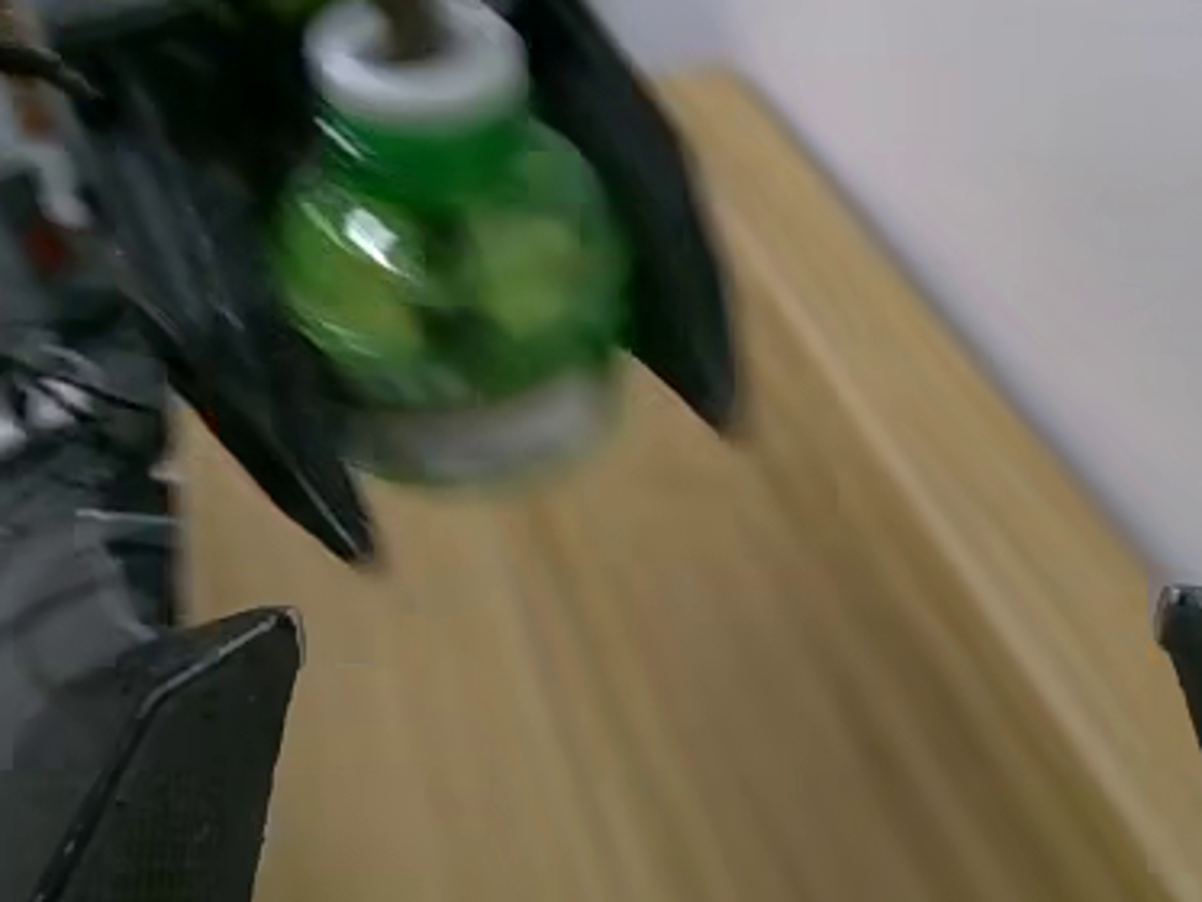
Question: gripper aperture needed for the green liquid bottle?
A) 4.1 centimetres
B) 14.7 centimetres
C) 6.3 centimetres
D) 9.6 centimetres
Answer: A

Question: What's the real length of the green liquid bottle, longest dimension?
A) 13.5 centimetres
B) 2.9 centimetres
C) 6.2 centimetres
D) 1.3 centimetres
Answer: C

